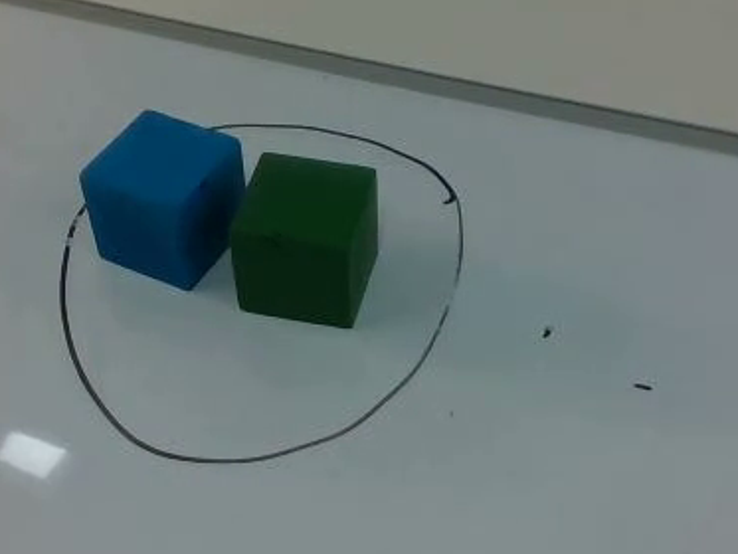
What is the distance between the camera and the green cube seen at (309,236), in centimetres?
46.7 cm.
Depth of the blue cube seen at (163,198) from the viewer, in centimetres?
48.4 cm.
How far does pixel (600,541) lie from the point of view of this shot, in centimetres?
42.7 cm.
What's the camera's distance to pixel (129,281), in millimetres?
523 mm.
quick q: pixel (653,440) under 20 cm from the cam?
No.
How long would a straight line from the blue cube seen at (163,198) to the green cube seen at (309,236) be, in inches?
2.5 in.
